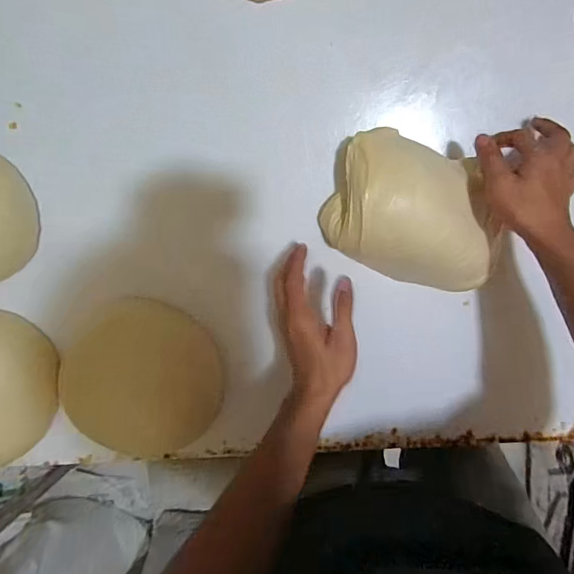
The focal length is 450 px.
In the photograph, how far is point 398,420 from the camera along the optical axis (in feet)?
1.993

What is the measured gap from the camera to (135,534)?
154.9 cm

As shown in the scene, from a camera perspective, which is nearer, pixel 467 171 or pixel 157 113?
pixel 467 171

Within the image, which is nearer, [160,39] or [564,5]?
[564,5]

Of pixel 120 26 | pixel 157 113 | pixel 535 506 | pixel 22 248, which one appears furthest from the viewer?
pixel 535 506

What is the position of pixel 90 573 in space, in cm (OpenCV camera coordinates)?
(-53.1, 77.0, 144.8)

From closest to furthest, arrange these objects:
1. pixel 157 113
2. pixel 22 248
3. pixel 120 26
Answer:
pixel 22 248 → pixel 120 26 → pixel 157 113

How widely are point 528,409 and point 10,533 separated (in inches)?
52.27

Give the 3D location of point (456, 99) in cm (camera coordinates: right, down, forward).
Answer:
(21.0, -23.1, 50.0)

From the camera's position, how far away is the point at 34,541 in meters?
1.373

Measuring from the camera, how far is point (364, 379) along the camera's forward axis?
623 millimetres

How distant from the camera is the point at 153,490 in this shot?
156.9 centimetres

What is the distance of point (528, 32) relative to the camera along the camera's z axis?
0.469 meters

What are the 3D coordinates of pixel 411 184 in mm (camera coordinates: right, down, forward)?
(134, -112, 454)

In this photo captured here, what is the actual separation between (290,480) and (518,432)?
33.8 cm

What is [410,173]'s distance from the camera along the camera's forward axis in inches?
17.98

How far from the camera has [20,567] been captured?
129.5cm

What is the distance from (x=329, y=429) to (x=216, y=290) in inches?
9.37

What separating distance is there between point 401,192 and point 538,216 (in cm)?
13.5

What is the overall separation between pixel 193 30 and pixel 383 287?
0.526m

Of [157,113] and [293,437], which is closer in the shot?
[293,437]

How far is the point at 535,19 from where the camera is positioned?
1.527 ft

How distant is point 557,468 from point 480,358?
46.41 inches
